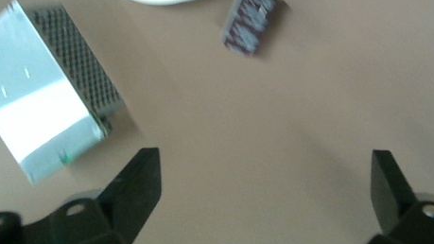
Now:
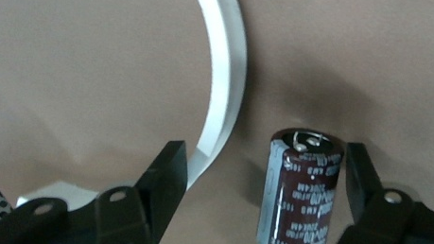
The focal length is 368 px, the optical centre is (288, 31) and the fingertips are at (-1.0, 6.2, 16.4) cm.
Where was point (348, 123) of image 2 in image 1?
out of view
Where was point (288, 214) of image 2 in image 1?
[236, 19]
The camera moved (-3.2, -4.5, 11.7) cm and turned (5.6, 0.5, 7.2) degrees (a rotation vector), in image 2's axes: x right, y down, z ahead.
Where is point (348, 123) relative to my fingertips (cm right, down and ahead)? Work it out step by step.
Same point in image 1: out of view, so can't triangulate
Depth by eye ≈ 16.1 cm
Right of the camera = (x - centre x) · depth / focal length = (348 - 288) · 16.1 / 368 = 2.6 cm
Down from the camera = (y - centre y) · depth / focal length = (123 - 31) · 16.1 / 368 = 4.0 cm
From the fingertips = (right, down, depth) - fingertips = (2.6, 4.0, 16.1) - (-1.0, 6.2, 16.4) = (3.6, -2.2, -0.3) cm
Between the fingers? no
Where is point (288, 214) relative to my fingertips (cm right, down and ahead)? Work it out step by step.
Same point in image 1: (236, 19)
Lens distortion: small
Corrected for the turn = (236, 19) rotated by (-5.6, -0.5, -7.2) degrees = (234, 62)
Shift in y = 62 - 214 = -152 px
Pixels from centre = 62 - 31 = 31 px
Depth = (focal length · move down - pixels from centre · move ahead) / shift = (368 · (-4.5) - 31 · 11.7) / (-152) = (-1656 - 362.7) / (-152) = -2018.7 / (-152) = 13.3 cm
Right of the camera = (x - centre x) · depth / focal length = (288 - 288) · 13.3 / 368 = 0.0 cm
Down from the camera = (y - centre y) · depth / focal length = (214 - 31) · 13.3 / 368 = 6.6 cm
From the fingertips = (right, down, depth) - fingertips = (0.0, 6.6, 13.3) - (-1.0, 6.2, 16.4) = (1.0, 0.4, -3.1) cm
Between the fingers? maybe
